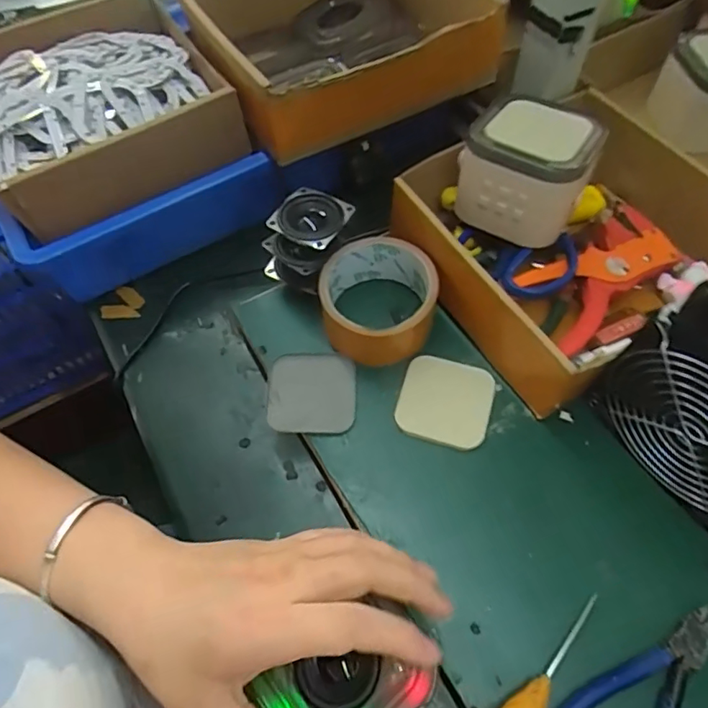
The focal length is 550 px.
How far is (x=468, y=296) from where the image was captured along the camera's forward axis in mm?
420

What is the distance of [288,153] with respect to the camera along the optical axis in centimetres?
44.6

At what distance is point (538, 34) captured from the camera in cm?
42.6

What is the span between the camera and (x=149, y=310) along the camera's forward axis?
48.6 centimetres

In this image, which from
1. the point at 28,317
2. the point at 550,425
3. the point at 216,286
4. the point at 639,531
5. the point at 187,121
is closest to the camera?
the point at 639,531

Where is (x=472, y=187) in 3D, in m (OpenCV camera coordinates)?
(0.089, -0.126, 0.413)

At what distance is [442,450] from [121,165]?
33.3 cm

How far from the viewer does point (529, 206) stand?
0.391 metres

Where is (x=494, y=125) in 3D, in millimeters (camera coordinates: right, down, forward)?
(101, -164, 394)

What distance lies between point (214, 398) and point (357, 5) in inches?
15.97

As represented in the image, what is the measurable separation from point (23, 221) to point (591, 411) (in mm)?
453

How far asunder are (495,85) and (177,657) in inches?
19.71

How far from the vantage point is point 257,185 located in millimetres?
483

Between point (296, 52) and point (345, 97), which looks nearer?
point (345, 97)

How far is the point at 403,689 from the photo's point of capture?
10.97 inches

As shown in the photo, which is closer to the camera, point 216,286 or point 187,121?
point 187,121

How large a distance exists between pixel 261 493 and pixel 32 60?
0.420 metres

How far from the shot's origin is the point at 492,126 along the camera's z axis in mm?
394

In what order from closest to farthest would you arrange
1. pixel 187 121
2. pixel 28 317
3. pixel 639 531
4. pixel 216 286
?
pixel 639 531, pixel 187 121, pixel 216 286, pixel 28 317

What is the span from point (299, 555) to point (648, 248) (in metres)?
0.348

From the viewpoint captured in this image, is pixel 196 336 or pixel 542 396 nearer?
pixel 542 396

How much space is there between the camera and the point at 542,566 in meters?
0.350

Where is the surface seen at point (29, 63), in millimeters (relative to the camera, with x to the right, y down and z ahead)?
(-282, -252, 476)
